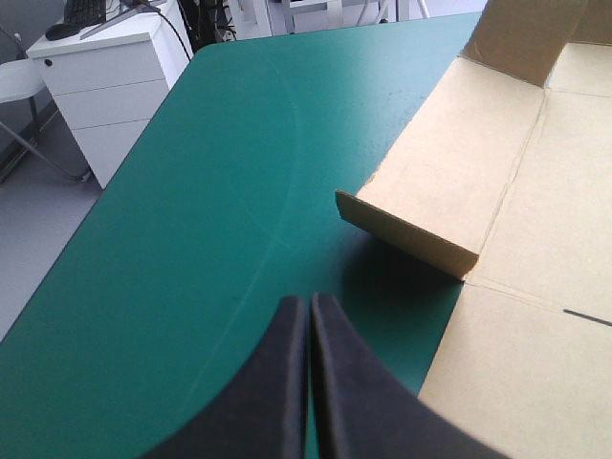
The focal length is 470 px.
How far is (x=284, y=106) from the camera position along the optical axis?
55.9cm

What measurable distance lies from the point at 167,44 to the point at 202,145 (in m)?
1.263

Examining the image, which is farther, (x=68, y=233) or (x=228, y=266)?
(x=68, y=233)

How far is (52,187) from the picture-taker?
2.076 metres

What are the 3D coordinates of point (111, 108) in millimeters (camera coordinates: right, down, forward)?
(-670, -343, 1672)

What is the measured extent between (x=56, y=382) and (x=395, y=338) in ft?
0.742

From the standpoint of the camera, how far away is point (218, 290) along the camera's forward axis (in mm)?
357

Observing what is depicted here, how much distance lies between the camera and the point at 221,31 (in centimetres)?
236.5

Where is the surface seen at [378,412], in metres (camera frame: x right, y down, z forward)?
(0.011, 0.030, 0.069)

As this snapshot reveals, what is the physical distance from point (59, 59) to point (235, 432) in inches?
68.90

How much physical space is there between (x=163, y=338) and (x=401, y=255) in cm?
18.0

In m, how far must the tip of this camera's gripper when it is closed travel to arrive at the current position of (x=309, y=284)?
0.228

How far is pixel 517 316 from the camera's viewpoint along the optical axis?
30.0 cm

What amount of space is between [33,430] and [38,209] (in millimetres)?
1909

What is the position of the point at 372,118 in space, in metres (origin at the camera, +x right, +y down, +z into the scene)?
(0.075, -0.095, 0.508)

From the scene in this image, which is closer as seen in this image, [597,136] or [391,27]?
[597,136]

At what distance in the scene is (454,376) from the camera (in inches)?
10.93

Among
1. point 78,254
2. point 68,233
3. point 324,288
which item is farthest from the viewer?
point 68,233

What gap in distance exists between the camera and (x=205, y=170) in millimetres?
483

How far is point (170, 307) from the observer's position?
0.352 meters

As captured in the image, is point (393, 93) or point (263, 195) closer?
point (263, 195)

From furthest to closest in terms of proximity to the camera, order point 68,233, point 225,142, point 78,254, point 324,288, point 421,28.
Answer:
point 68,233 > point 421,28 > point 225,142 > point 78,254 > point 324,288

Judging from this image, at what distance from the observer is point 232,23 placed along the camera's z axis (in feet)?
8.168

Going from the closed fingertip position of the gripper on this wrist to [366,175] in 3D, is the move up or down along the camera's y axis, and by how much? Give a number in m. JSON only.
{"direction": "up", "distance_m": 0.060}

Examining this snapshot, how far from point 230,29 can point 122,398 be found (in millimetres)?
2409

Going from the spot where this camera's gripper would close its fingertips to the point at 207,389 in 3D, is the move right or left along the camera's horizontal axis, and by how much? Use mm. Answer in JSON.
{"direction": "left", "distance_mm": 60}

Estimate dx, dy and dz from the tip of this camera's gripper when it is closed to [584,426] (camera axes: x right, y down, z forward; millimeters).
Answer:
(144, 82, 126)
